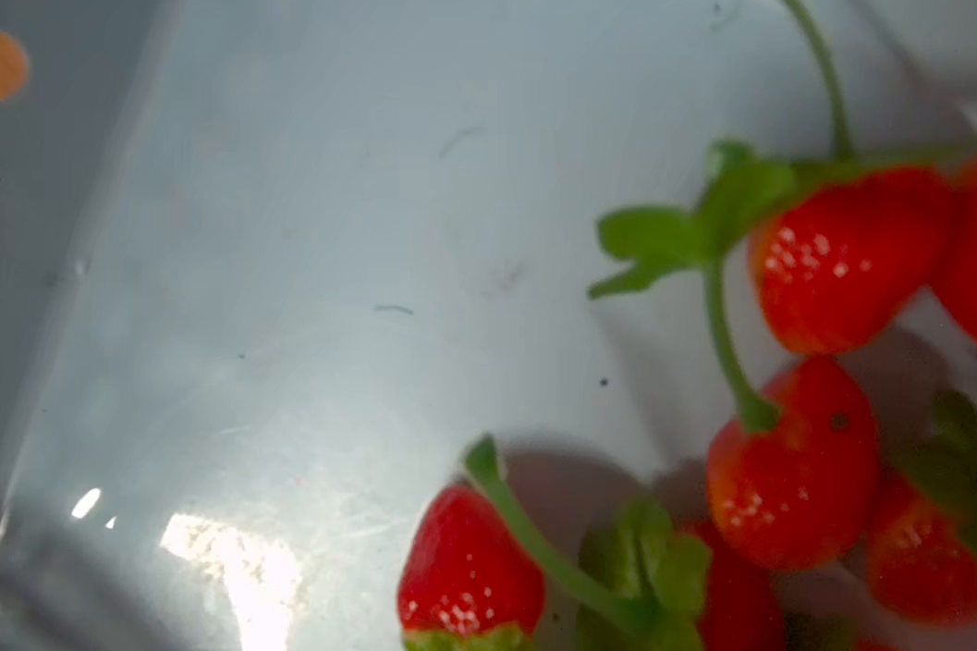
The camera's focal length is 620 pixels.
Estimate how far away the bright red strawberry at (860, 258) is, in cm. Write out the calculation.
Physical span ≈ 1.8 cm
Edges: (820, 190), (895, 316)
Span in the image = √((895 - 820)² + (316 - 190)²) = 147 px
Distance from the camera = focal length · physical span / span in the image = 620 · 1.8 / 147 = 7.6 cm
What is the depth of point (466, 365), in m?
0.098
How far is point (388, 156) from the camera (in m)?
0.095
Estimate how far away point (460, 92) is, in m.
0.093
